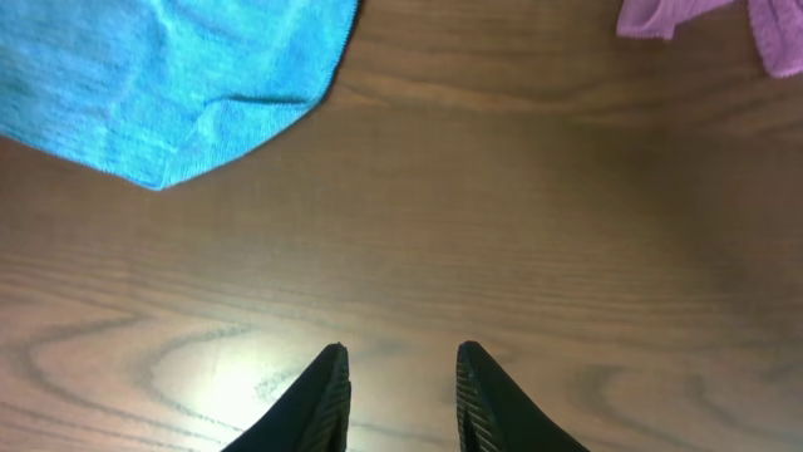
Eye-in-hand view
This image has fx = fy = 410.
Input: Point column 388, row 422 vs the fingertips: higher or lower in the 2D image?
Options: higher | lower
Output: lower
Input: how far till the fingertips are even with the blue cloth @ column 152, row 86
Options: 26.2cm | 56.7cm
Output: 26.2cm
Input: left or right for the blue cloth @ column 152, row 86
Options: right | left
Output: left
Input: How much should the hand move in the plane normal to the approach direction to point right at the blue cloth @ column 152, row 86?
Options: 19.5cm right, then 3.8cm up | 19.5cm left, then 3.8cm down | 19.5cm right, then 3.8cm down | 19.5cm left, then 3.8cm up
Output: 19.5cm left, then 3.8cm up
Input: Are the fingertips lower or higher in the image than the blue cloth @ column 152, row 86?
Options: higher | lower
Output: lower
